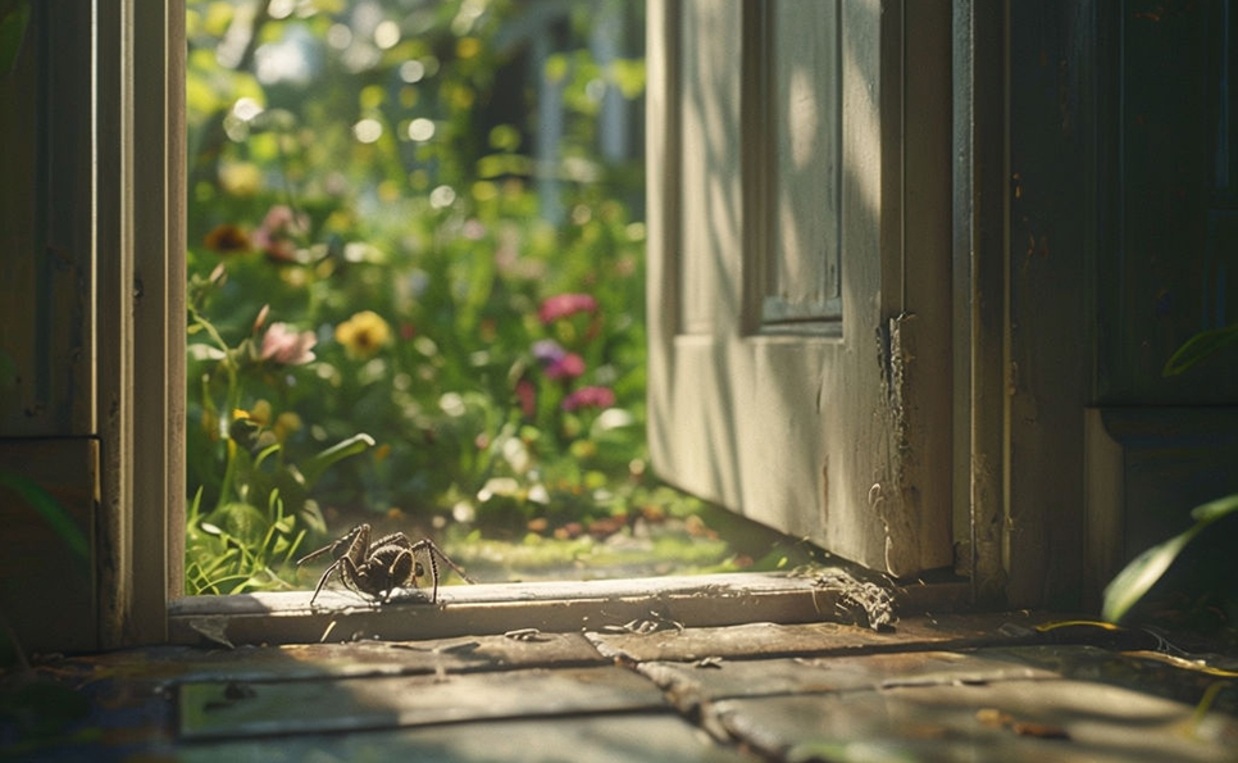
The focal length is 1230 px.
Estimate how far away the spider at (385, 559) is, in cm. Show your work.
Opposite edges: (296, 565), (453, 562)
Physical size ≈ 22.1 cm
Size in pixels = sqrt((453 - 296)^2 + (565 - 562)^2) = 157 px
Depth = focal length * physical size / size in pixels = 1230 * 22.1 / 157 = 173.1 cm
